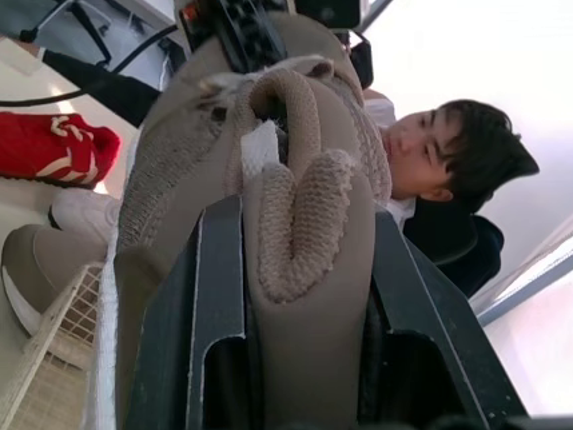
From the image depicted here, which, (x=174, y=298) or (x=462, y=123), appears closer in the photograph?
(x=174, y=298)

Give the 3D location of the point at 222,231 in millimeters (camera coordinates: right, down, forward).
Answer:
(-9, 2, 74)

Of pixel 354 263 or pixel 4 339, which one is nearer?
pixel 354 263

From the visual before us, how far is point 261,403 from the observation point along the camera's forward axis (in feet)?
0.212

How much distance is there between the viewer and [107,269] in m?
0.123

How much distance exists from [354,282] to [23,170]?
0.495 m

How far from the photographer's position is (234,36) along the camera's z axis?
0.698 ft

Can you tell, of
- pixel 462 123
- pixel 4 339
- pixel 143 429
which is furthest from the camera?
pixel 462 123

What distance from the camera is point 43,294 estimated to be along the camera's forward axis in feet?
1.216

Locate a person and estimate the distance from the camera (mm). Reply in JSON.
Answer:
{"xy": [457, 167], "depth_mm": 930}

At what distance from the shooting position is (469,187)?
934mm

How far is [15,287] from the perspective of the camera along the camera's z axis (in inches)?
14.58

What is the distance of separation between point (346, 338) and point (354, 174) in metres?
0.022

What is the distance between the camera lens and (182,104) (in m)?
0.178

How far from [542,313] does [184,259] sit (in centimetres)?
109.0

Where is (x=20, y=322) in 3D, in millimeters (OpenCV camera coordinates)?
(-214, 87, 401)

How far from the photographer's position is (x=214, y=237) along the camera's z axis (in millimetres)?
73

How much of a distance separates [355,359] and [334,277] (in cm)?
1.1
